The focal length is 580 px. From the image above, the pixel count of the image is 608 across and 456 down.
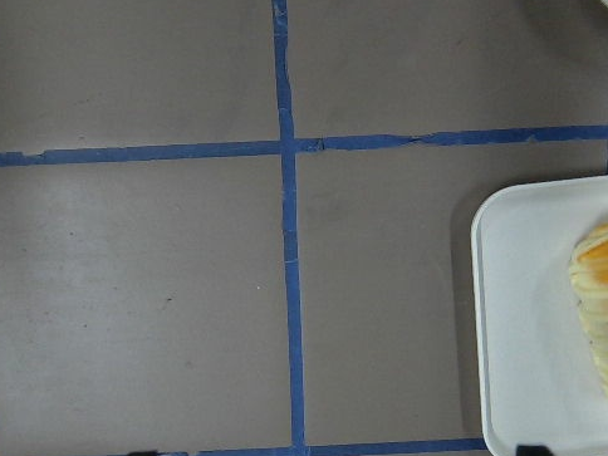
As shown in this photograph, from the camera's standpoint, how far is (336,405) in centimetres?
44.9

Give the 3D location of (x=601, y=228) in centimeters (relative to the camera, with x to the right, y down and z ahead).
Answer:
(21.5, 0.0, 42.8)

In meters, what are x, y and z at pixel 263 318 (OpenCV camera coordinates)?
(-0.031, 0.068, 0.437)

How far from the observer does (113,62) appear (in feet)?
1.330

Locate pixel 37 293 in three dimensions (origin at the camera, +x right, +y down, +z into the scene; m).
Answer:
(-0.198, 0.048, 0.426)

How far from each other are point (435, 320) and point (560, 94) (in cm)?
18.6

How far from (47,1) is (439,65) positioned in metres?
0.273

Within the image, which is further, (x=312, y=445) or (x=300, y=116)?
(x=312, y=445)

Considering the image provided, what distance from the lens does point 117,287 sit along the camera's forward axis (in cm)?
42.9

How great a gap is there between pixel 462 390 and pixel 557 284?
0.107 meters

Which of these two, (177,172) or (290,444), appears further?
(290,444)

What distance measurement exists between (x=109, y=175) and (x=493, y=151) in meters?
0.276

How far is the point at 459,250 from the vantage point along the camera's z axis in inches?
17.16

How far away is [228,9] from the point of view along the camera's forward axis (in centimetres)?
40.4

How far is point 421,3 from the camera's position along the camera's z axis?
0.409 m

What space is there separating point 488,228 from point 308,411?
7.67 inches

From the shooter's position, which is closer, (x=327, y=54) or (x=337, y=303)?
(x=327, y=54)

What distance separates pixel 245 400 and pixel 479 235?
21.6 cm

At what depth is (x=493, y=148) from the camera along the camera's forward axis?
1.397ft

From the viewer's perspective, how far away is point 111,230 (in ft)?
1.385

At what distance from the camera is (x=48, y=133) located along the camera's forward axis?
41.0 cm
